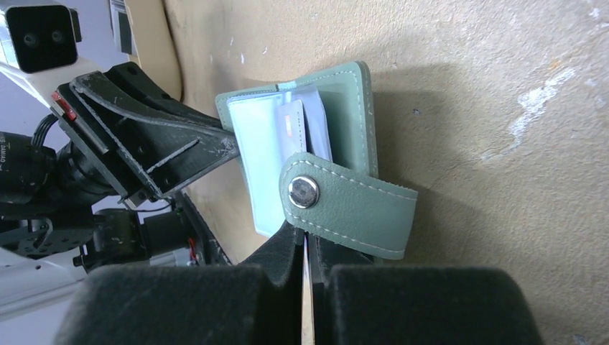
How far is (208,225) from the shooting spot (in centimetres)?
43.1

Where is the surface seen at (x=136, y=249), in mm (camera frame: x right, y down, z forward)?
(-242, 100, 431)

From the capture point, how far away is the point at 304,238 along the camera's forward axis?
0.330ft

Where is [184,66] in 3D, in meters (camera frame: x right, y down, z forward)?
(-0.146, -0.129, 0.359)

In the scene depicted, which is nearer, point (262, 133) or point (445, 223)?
point (445, 223)

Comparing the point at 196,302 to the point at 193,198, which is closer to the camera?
the point at 196,302

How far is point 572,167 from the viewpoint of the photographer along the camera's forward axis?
7.4 centimetres

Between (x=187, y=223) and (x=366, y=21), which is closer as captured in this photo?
(x=366, y=21)

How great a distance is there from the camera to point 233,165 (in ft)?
0.942

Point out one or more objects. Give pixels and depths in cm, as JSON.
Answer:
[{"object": "snap strap", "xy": [352, 208], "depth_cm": 9.1}]

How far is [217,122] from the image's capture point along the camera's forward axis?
223 mm

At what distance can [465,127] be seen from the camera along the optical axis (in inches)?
3.71

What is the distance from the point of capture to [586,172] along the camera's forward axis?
0.235 feet

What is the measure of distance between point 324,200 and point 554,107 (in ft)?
0.204

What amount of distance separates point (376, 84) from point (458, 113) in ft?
0.117

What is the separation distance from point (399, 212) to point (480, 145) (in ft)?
0.102

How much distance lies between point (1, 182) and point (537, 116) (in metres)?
0.325

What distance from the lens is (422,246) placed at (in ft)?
0.386
